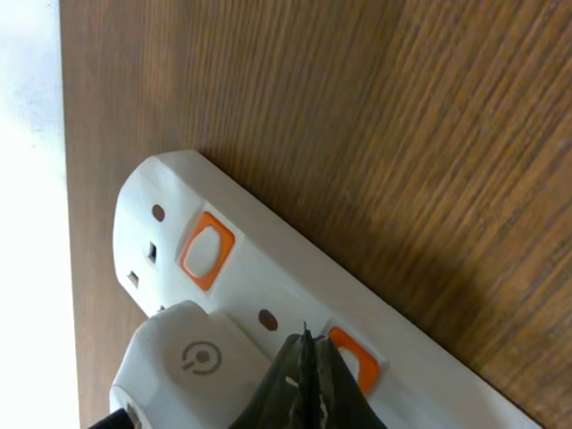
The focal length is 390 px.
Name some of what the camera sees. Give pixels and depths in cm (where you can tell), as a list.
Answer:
- orange-rimmed switch [352, 356]
- white adapter [190, 365]: 9.4 cm
- strip [241, 286]: 11.5 cm

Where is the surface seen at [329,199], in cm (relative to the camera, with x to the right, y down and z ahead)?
(1.3, -0.4, 11.5)

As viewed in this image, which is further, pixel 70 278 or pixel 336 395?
pixel 70 278

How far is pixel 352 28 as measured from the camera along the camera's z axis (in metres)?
0.10

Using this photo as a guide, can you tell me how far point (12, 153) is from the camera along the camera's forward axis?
0.23m

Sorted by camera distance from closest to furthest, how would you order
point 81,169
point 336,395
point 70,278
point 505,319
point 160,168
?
1. point 336,395
2. point 505,319
3. point 160,168
4. point 81,169
5. point 70,278

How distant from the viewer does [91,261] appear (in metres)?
0.27

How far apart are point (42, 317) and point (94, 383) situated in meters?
0.08

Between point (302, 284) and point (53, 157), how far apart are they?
20.8 cm

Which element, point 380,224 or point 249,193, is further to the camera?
point 249,193

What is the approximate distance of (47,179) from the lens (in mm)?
248

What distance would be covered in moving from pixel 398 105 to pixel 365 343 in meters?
0.06

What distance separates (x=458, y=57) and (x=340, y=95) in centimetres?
3.2

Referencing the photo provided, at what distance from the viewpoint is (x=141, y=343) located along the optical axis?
98 mm

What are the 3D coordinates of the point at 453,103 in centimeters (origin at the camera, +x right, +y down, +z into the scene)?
(3.8, -2.5, 8.4)

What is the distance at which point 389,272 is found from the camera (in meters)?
0.11

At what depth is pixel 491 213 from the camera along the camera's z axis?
0.09 metres

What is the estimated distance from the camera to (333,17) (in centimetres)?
9.9
